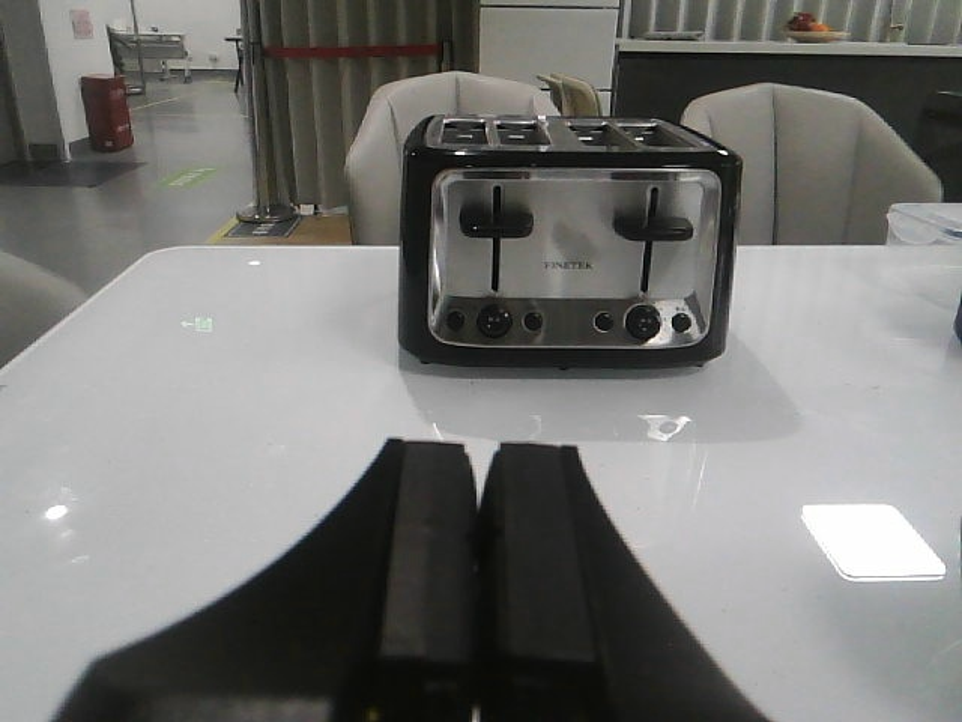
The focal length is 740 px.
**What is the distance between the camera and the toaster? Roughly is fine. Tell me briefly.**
The range from the camera to the toaster is 22 inches.

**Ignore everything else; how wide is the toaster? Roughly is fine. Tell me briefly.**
Measured across, the toaster comes to 10 inches.

